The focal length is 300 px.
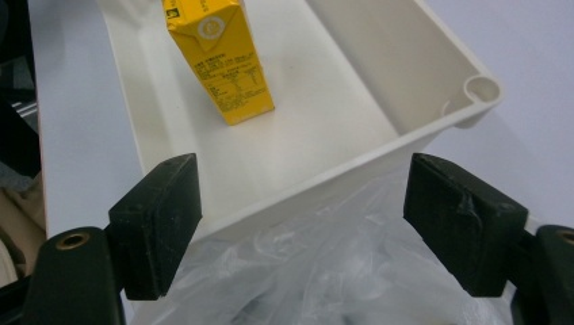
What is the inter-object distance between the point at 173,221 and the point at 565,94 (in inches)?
11.48

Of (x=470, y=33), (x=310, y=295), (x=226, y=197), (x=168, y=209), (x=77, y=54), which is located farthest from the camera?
(x=77, y=54)

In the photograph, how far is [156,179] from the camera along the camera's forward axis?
80 millimetres

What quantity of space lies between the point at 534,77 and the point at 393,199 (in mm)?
159

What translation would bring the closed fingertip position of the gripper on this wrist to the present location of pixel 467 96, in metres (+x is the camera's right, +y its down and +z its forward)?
(0.082, -0.039, 0.035)

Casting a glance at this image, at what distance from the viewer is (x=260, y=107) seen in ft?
0.781

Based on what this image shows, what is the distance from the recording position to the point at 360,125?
0.753 feet

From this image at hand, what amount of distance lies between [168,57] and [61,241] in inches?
10.35

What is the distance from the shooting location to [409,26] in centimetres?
18.3

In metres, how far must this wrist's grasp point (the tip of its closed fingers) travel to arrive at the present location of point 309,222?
0.082

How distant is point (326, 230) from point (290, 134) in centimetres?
8.5

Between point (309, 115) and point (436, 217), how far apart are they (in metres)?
0.168

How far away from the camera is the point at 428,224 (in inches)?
3.43

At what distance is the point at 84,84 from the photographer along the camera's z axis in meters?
0.292

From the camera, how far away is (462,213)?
7.3 centimetres

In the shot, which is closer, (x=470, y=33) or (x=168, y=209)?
(x=168, y=209)

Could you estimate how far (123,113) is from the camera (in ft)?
0.887

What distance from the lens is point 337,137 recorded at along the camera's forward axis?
0.229m

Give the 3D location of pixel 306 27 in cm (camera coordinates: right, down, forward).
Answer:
(1.9, -12.8, 28.0)

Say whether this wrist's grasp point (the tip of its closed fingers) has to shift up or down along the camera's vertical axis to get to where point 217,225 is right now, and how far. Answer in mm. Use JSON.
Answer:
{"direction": "down", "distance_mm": 20}

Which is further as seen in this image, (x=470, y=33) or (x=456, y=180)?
(x=470, y=33)

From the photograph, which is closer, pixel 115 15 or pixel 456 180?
pixel 456 180

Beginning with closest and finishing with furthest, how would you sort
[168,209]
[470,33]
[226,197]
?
[168,209] → [226,197] → [470,33]

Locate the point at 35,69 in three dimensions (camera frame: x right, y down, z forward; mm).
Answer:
(-266, -98, 311)

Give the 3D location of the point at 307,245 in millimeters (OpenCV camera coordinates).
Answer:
(14, 53, 187)

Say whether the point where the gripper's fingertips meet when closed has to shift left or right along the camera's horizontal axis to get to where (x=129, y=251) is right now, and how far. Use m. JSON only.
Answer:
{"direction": "left", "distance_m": 0.044}

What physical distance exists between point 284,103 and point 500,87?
0.151 m
